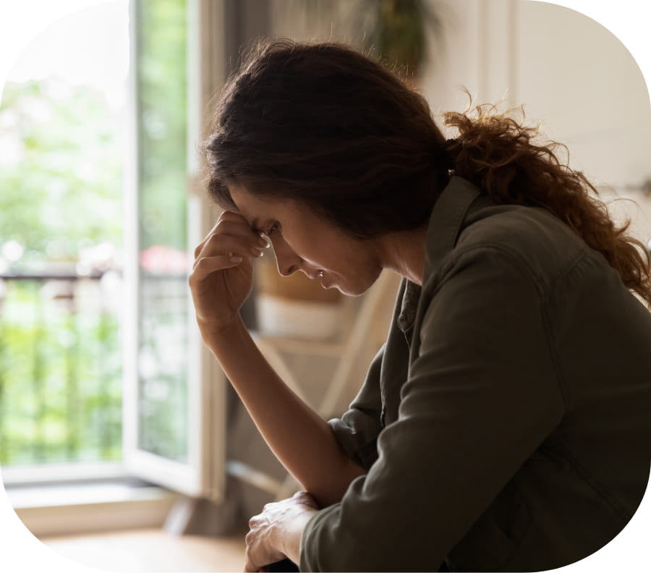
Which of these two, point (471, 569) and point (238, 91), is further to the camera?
point (238, 91)

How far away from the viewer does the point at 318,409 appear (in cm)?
307

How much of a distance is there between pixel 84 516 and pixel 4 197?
4248 millimetres

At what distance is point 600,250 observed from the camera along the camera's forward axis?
37.0 inches

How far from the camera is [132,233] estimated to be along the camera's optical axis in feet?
10.4

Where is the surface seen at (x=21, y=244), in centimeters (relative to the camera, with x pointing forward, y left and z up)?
(652, 261, 36)

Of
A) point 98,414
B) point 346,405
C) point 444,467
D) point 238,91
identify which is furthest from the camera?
point 98,414

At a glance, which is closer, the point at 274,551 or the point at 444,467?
the point at 444,467

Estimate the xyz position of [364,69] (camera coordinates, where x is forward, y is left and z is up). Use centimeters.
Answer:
(96, -5, 27)

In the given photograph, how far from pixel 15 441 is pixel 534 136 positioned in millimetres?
4135

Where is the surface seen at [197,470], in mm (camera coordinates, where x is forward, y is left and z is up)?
(2957, 498, -718)

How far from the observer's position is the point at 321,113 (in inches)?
35.9

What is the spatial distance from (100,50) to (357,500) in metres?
5.62

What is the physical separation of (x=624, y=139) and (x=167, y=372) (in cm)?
201

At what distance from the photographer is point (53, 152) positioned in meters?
6.62

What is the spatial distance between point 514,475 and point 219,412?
7.44ft

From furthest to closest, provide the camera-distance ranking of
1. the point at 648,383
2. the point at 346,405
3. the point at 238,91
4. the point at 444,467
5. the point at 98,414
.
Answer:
the point at 98,414 > the point at 346,405 > the point at 238,91 > the point at 648,383 > the point at 444,467

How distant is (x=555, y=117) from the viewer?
7.13 feet

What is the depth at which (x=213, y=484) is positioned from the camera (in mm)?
2953

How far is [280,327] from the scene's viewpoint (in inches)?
108

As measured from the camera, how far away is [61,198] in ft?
21.5

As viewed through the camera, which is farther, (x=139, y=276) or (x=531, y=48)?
(x=139, y=276)

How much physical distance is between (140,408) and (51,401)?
138 centimetres
